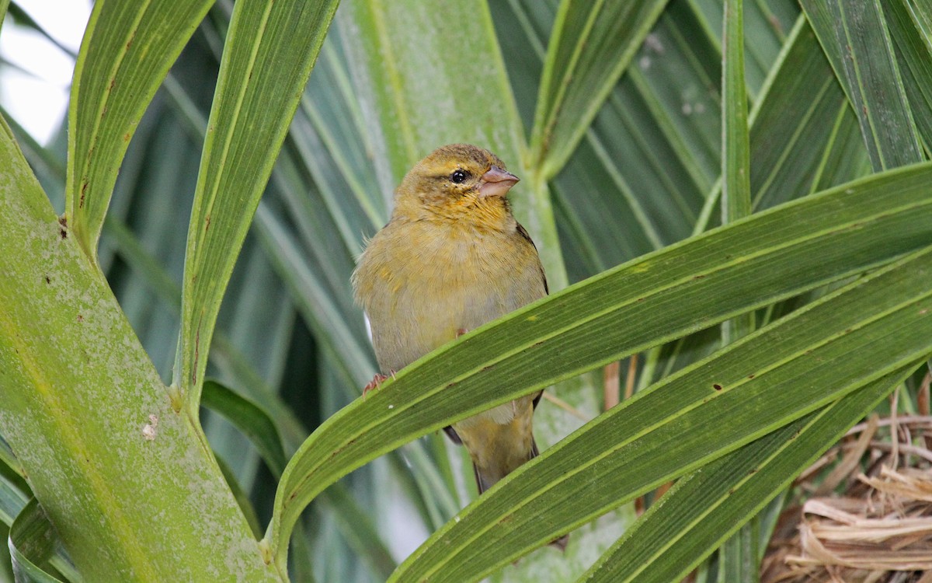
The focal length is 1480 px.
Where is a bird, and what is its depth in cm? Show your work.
Position in the image: (452, 286)
Edges: (435, 152), (480, 493)
Span in pixels = sqrt((480 - 435)^2 + (493 - 152)^2) = 344 px
Physical span ≈ 9.8 cm
Depth = focal length * physical span / span in pixels = 1480 * 9.8 / 344 = 42.2 cm
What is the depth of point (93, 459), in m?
0.28
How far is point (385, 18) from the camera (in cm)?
38.1
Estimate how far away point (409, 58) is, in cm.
37.9
